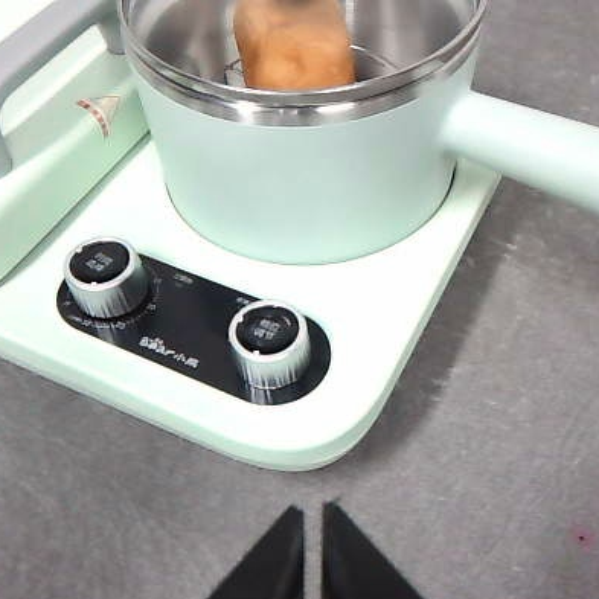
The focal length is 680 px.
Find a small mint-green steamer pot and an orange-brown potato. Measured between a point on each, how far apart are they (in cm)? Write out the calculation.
Small mint-green steamer pot: pixel (322, 176), depth ≈ 28.4 cm
Orange-brown potato: pixel (294, 44), depth ≈ 29.2 cm
Difference in the image plane ≈ 5.9 cm
Depth difference = 29.2 - 28.4 = 0.8 cm
Straight-line distance = √(difference in the image plane² + depth difference²) = √(5.9² + 0.8²) = 6.0 cm
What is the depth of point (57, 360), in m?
0.303
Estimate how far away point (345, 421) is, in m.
0.280
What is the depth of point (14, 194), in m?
0.319
